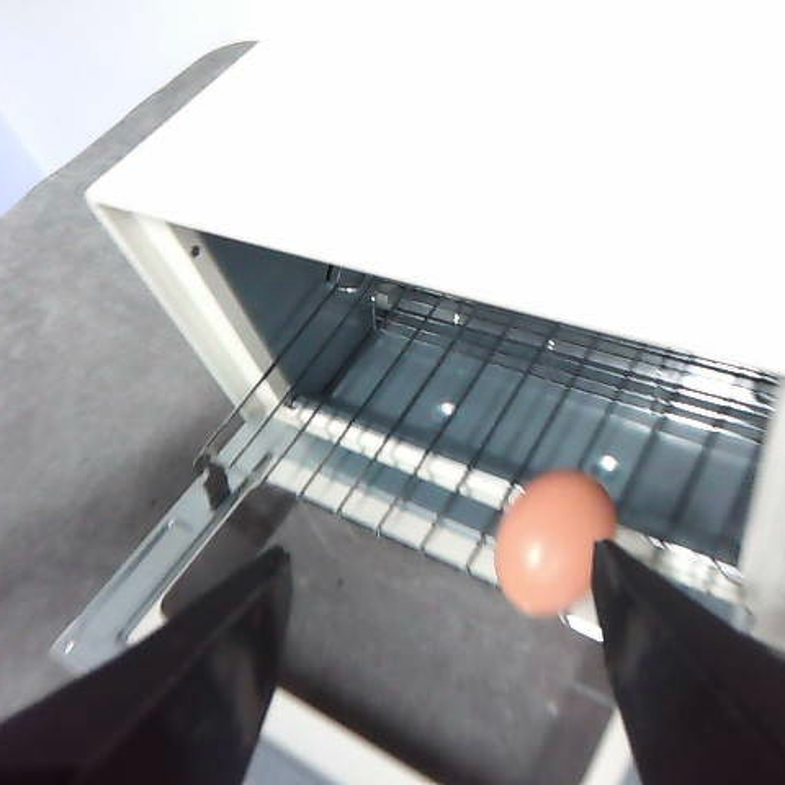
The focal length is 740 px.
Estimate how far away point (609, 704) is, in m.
0.339
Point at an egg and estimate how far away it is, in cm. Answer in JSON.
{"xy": [563, 514], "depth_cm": 29.1}
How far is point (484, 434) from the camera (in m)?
0.429
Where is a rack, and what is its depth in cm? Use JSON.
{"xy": [457, 399], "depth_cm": 44.7}
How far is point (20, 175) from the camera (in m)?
1.224
